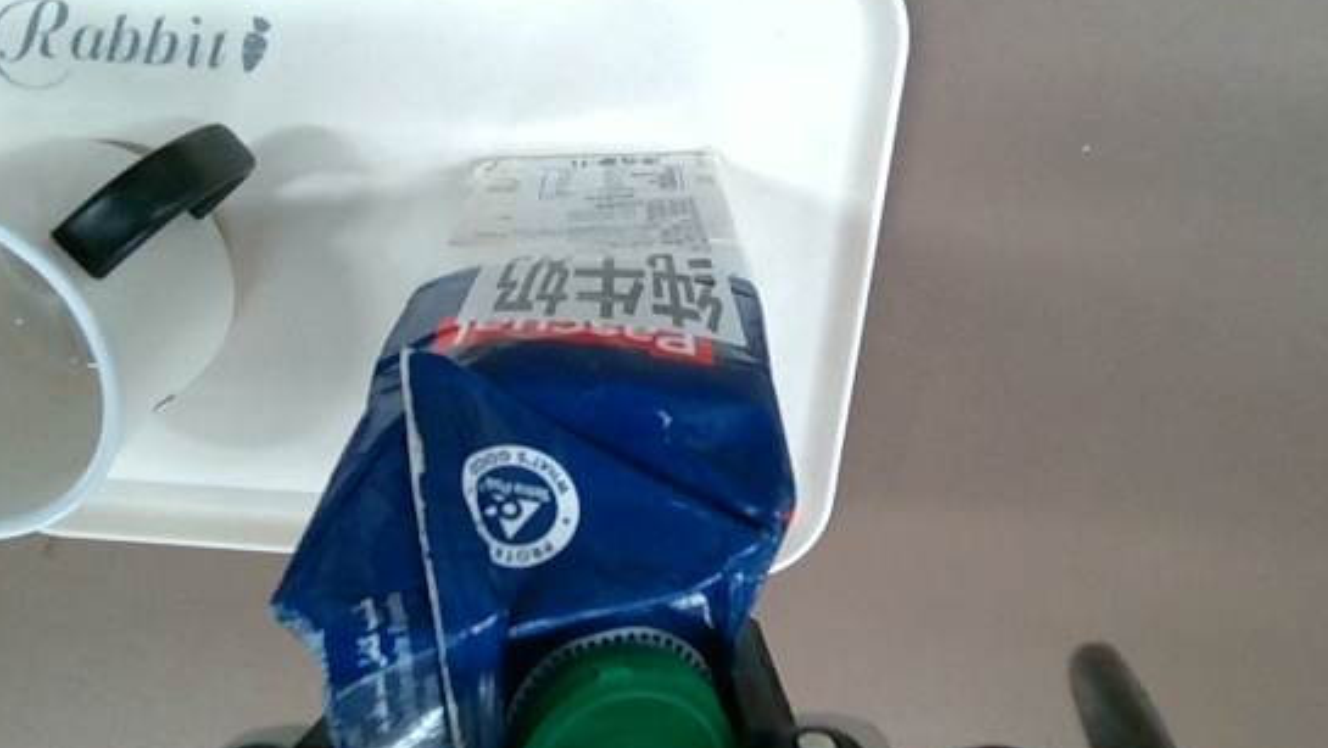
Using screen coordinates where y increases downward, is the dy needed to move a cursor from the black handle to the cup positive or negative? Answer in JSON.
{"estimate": "positive"}
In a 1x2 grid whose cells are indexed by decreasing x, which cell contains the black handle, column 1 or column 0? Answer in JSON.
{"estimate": "column 1"}
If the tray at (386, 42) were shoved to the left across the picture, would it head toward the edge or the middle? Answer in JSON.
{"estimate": "the edge"}
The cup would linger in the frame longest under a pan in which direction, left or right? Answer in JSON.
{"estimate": "left"}
